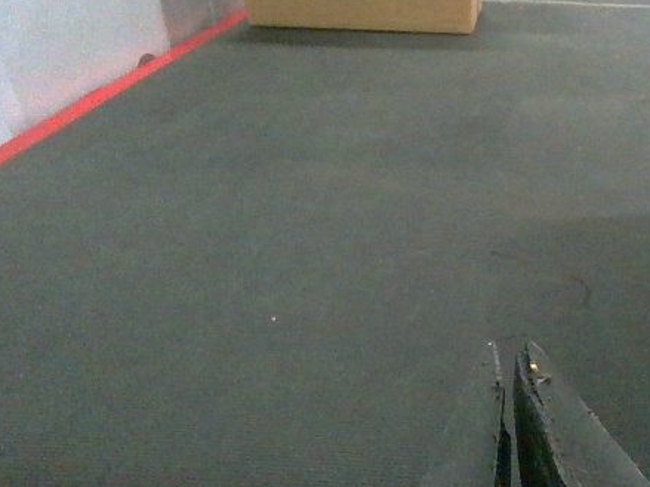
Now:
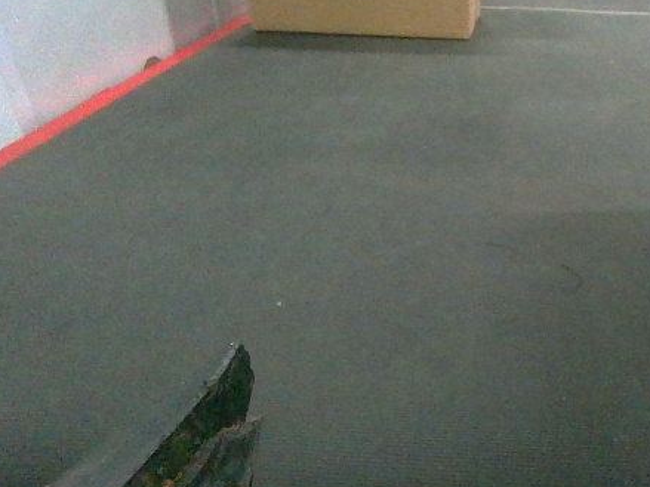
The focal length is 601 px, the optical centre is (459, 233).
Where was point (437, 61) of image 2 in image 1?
[438, 57]
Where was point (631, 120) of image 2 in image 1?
[639, 118]
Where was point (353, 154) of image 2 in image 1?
[351, 156]
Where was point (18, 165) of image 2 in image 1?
[5, 168]
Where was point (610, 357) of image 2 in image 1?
[622, 376]
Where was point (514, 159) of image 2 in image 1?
[518, 160]
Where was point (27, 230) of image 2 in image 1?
[12, 238]
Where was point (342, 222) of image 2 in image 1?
[340, 229]
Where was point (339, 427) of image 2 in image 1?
[335, 455]
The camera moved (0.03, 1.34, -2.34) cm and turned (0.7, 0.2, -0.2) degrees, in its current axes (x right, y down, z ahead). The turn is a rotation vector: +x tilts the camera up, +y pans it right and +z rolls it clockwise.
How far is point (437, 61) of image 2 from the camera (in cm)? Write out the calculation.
In image 1: (438, 57)
Lens distortion: small
With the camera's turn undone = (438, 57) rotated by (-0.7, -0.2, 0.2) degrees = (437, 65)
Shift in y = 65 − 61 = 4 px, too small to triangulate
Depth by eye ≈ 106.3 cm
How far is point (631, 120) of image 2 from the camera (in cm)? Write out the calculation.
In image 1: (639, 118)
Lens distortion: small
With the camera's turn undone = (639, 118) rotated by (-0.7, -0.2, 0.2) degrees = (637, 126)
Shift in x = 637 − 631 = 6 px, too small to triangulate
Depth by eye ≈ 82.7 cm
